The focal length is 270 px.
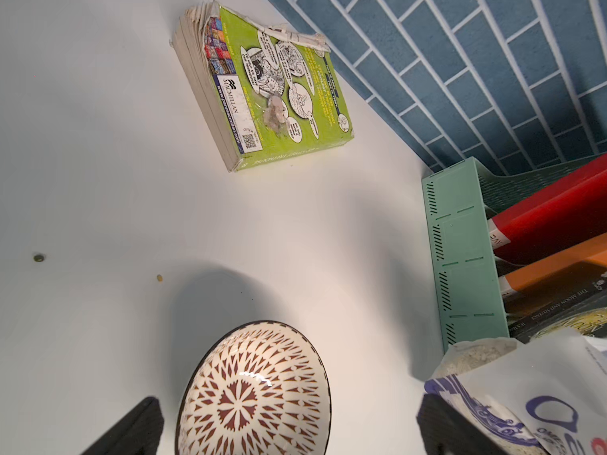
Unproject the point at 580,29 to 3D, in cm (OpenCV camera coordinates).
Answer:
(34.5, -23.0, 37.4)

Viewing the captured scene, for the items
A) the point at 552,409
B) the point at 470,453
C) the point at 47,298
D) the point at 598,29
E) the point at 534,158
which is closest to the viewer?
the point at 470,453

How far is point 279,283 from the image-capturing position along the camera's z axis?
262 mm

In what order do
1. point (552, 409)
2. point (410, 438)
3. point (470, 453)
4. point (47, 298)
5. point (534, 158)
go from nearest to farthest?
point (470, 453), point (47, 298), point (552, 409), point (410, 438), point (534, 158)

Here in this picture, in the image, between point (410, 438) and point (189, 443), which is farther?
point (410, 438)

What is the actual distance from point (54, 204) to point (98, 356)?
9.6 centimetres

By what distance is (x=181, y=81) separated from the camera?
252 mm

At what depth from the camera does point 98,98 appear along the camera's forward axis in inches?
7.97

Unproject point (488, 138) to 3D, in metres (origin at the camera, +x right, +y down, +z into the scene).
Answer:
(0.339, -0.150, 0.525)

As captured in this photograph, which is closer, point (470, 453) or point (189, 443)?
point (470, 453)

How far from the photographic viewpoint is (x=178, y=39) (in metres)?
0.25

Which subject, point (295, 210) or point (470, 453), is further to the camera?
point (295, 210)

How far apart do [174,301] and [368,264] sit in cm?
24.4

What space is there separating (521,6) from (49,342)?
56.2 centimetres

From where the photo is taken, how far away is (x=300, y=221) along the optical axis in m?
0.30

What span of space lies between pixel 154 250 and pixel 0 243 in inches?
3.20

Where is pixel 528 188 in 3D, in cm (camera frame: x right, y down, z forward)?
(39.9, -6.2, 50.6)

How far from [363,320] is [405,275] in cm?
12.3

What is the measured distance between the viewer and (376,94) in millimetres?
477

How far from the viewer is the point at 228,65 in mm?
243

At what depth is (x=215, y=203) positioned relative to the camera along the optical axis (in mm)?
241

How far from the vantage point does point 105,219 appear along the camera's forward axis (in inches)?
7.22

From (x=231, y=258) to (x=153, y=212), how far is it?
0.235ft
